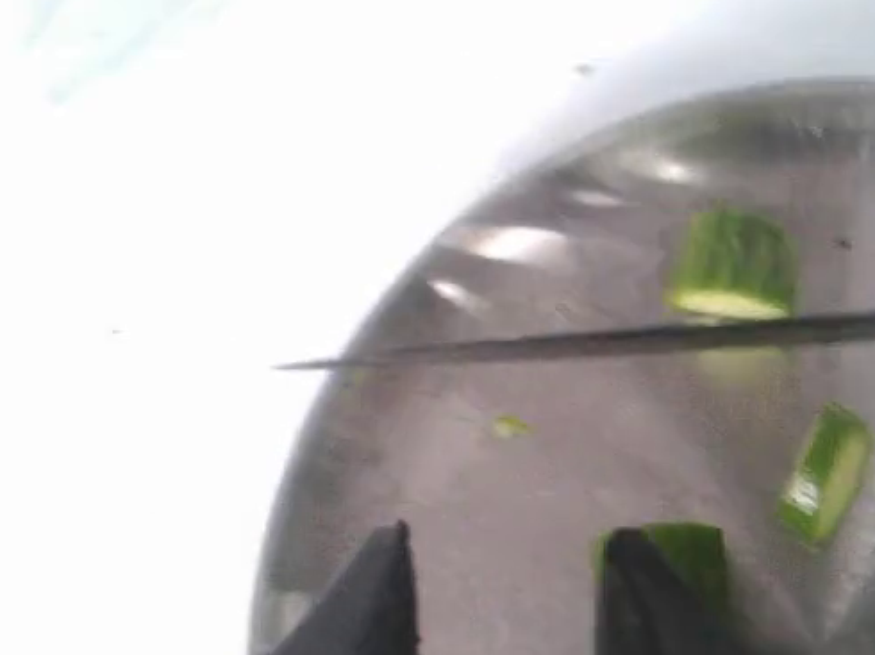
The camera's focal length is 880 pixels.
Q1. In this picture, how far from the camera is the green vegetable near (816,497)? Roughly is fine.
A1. 20 centimetres

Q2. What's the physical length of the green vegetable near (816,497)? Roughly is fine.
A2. 3 centimetres

